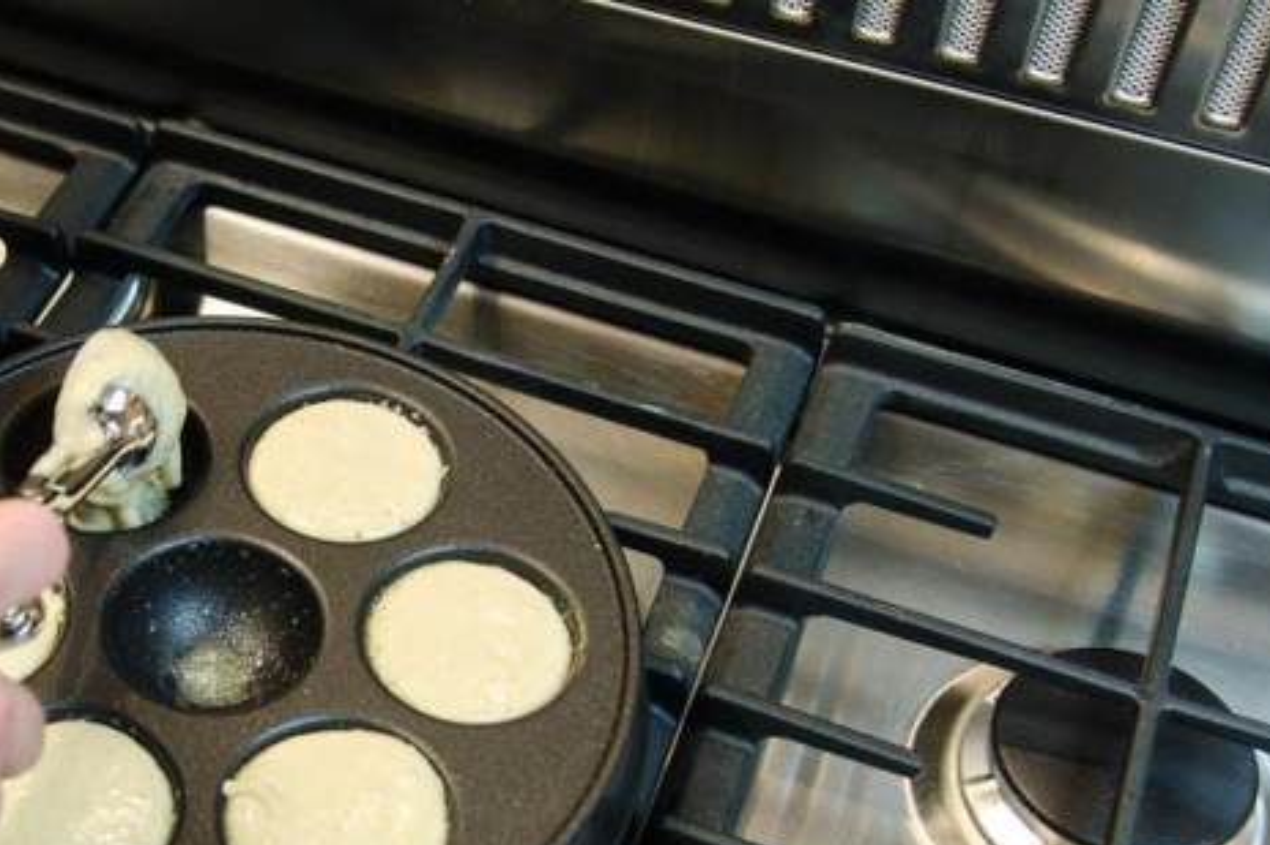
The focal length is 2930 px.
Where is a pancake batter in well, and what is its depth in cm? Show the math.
Location: (338, 821)
Edge pixels: (225, 821), (447, 824)
Size in pixels = sqrt((447 - 225)^2 + (824 - 821)^2) = 222 px
Physical size: about 5.7 cm
Depth = focal length * physical size / size in pixels = 2930 * 5.7 / 222 = 75.2 cm
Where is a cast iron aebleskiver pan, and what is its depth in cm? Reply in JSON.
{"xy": [299, 676], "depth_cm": 80.0}
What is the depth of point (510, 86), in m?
0.907
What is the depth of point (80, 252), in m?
0.918
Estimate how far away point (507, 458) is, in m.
0.824
